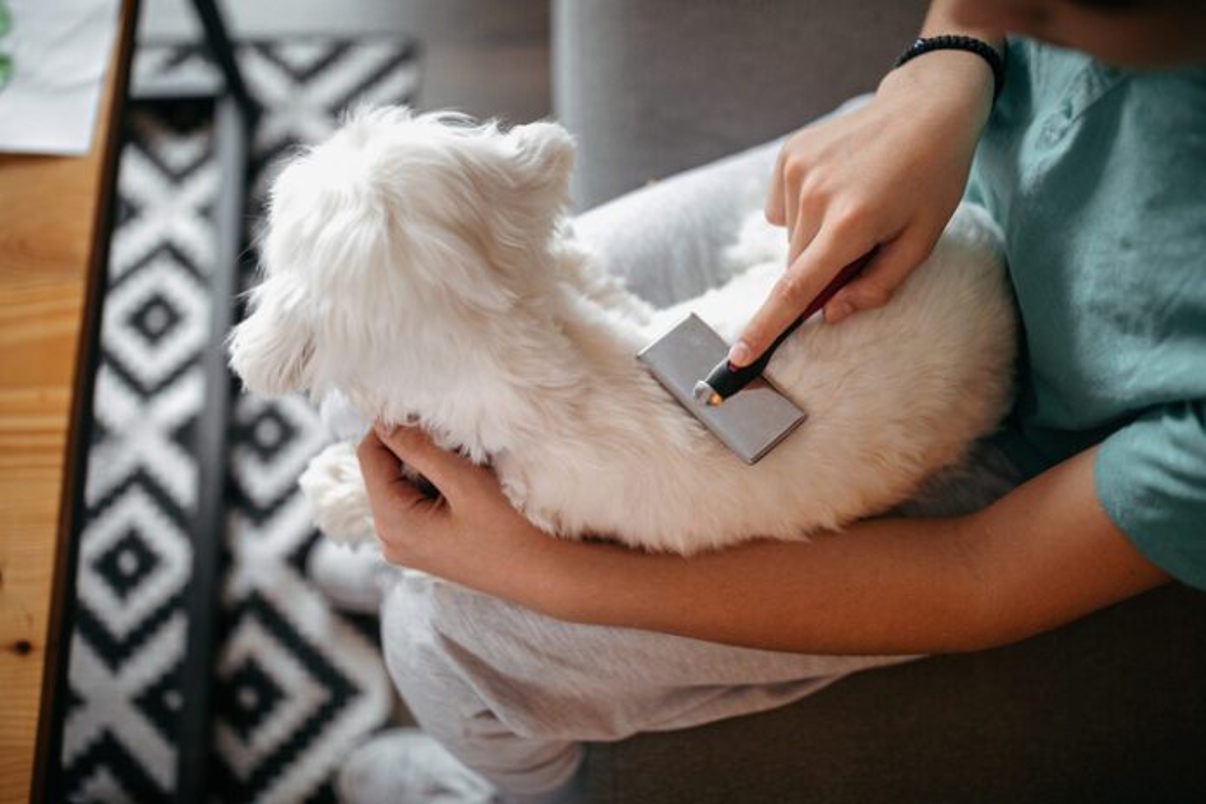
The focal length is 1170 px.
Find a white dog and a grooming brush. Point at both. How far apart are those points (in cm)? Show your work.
White dog: pixel (564, 338), depth ≈ 65.1 cm
Grooming brush: pixel (732, 383), depth ≈ 62.3 cm
Difference across the image ≈ 9.4 cm
Depth difference = 65.1 − 62.3 = 2.8 cm
Total distance = √(difference across the image² + depth difference²) = √(9.4² + 2.8²) = 9.8 cm
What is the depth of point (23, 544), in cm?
68.7
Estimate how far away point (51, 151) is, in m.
0.773
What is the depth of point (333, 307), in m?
0.577
